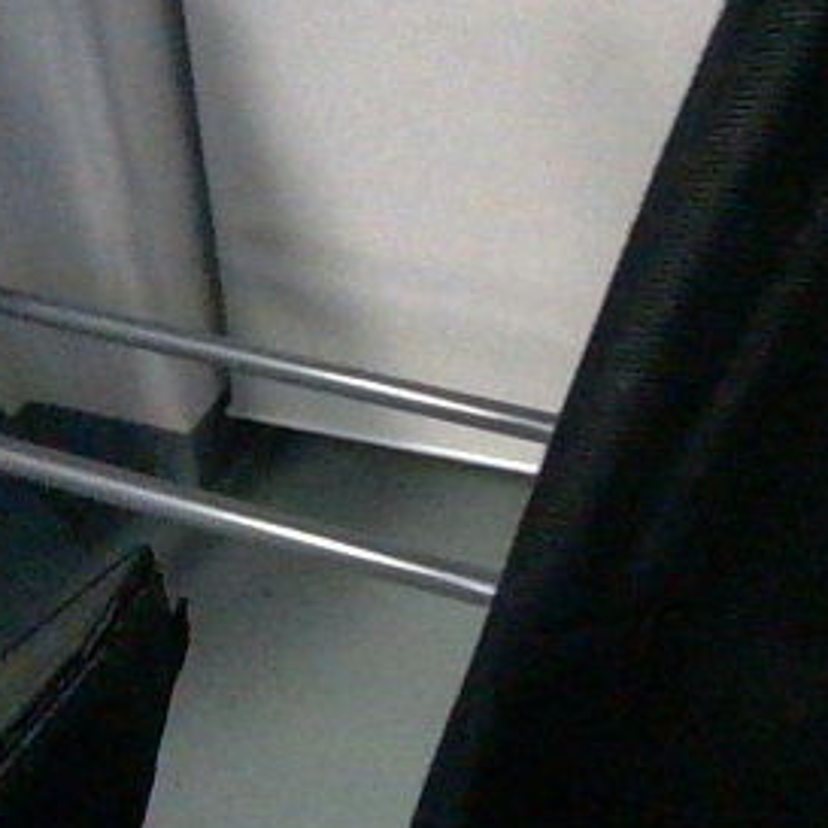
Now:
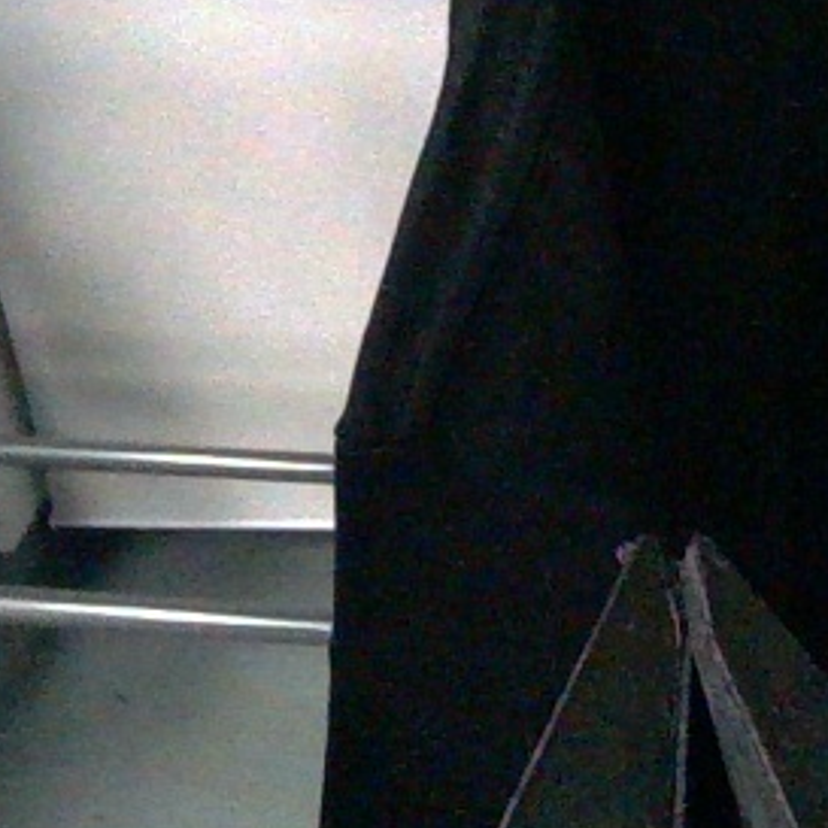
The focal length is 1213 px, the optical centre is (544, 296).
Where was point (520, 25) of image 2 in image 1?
moved
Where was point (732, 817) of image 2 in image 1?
on the gripper
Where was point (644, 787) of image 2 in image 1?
on the gripper
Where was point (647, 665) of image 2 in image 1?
on the gripper
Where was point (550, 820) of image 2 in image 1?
on the gripper
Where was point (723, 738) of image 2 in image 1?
on the gripper
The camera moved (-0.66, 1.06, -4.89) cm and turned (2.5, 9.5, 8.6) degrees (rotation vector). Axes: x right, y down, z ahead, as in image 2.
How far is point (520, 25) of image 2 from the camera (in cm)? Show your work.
In image 1: it moved, so can't triangulate
Depth ≈ 18.2 cm
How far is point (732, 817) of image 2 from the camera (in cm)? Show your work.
In image 1: it moves with the camera, so can't triangulate
Depth ≈ 7.7 cm
